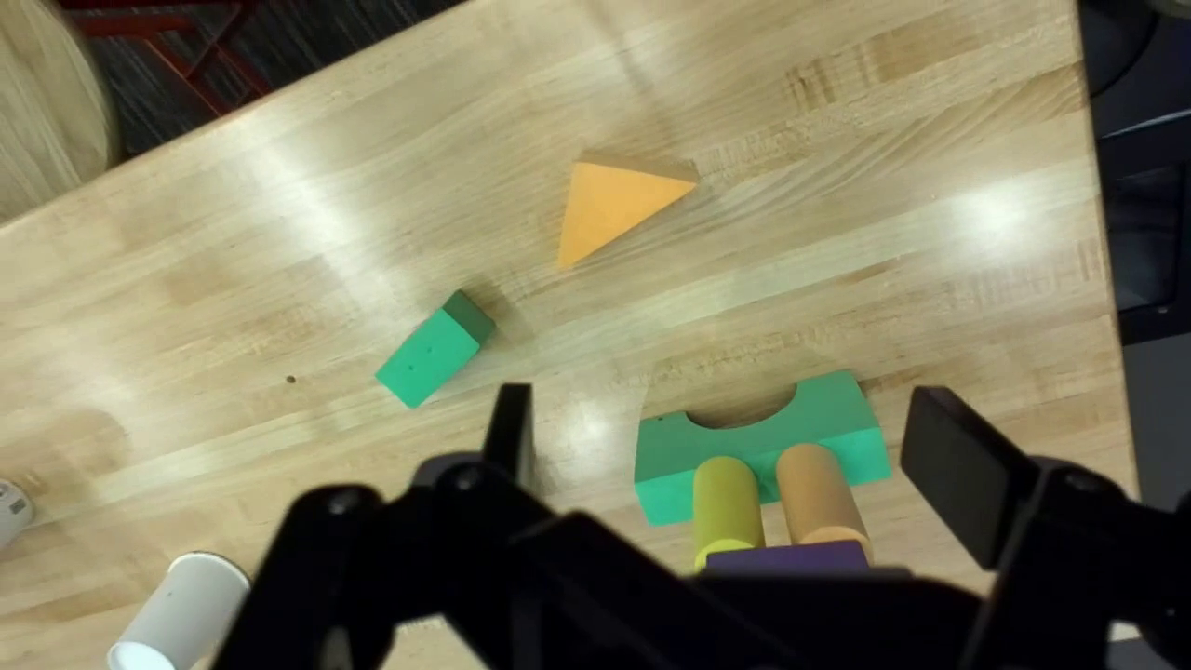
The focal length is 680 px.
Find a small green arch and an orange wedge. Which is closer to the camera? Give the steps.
Small green arch: pixel (430, 357), depth ≈ 45.8 cm
Orange wedge: pixel (609, 207), depth ≈ 40.2 cm
Depths: 40.2 < 45.8
Answer: orange wedge
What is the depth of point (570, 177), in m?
0.398
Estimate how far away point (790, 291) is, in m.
0.451
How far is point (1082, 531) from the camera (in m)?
0.095
